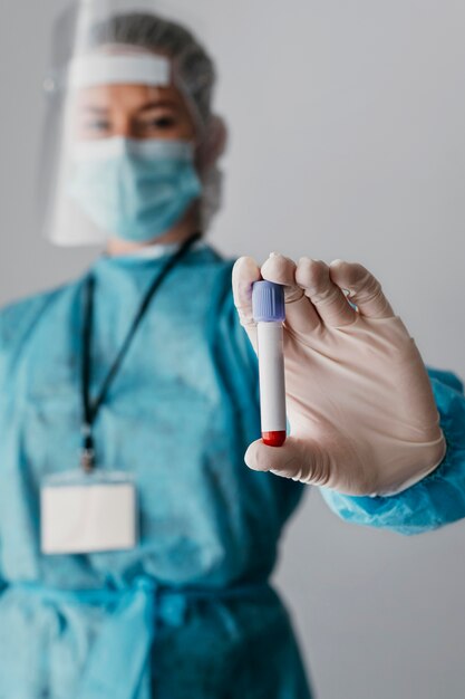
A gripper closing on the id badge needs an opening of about 0.11 m.
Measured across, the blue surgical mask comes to 0.15 m.
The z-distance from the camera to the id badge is 1.65 m.
